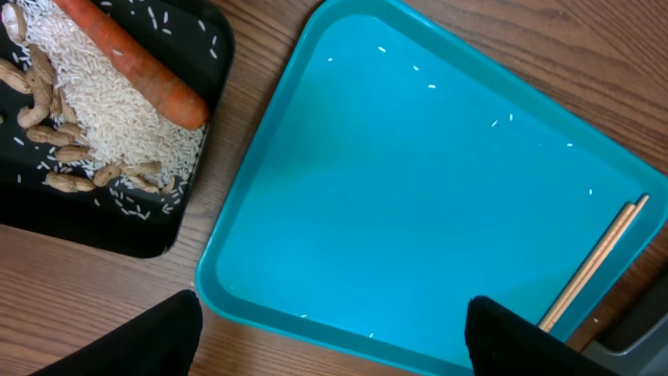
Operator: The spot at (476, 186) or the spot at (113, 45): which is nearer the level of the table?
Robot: The spot at (476, 186).
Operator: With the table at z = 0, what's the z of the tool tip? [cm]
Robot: 20.1 cm.
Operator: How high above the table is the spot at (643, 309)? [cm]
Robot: 1.6 cm.
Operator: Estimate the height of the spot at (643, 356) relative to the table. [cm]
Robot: 4.8 cm.
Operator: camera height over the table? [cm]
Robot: 27.7 cm.
